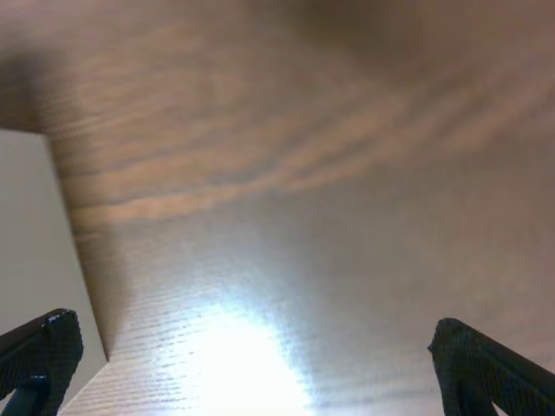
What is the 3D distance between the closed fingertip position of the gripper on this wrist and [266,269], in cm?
17.9

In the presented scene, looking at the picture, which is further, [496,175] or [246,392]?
[246,392]

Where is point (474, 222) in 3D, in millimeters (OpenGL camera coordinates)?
(133, -10, -262)

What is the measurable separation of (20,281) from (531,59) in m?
0.348

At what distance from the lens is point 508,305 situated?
0.266 metres

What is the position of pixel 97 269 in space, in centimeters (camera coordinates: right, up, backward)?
(-13.8, -4.8, -28.0)

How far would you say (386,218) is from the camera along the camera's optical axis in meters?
0.265

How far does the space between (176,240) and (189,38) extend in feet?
0.477

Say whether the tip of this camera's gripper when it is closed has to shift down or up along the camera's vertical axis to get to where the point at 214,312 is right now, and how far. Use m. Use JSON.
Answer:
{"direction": "down", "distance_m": 0.044}

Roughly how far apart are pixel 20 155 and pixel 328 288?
0.760ft

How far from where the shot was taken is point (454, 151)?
10.17 inches

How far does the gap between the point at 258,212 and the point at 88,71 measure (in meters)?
0.162

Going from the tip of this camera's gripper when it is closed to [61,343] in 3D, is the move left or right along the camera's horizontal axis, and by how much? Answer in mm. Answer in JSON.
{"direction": "left", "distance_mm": 45}

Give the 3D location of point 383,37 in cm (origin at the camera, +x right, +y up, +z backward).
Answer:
(7.0, 11.4, -25.3)

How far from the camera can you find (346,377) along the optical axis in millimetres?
277

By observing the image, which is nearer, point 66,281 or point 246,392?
point 66,281

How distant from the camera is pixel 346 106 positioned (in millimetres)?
259

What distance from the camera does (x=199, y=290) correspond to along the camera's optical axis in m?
0.277

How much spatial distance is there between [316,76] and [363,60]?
0.033 m

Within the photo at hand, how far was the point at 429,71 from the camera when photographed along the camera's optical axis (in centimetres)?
25.4

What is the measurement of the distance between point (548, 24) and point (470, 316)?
197 millimetres

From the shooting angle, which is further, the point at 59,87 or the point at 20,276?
the point at 59,87

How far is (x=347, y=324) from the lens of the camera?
10.75 inches

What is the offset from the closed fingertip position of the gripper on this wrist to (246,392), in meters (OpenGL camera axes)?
(-0.017, -0.105, -0.187)

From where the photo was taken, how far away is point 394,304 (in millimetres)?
270
